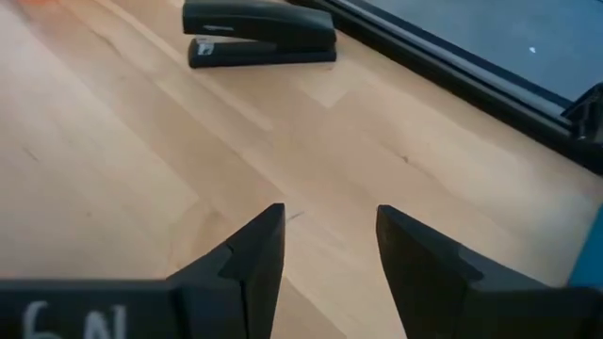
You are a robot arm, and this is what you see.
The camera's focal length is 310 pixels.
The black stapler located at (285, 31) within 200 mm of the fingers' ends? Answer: No
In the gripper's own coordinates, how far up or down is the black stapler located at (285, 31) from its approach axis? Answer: 76 mm up
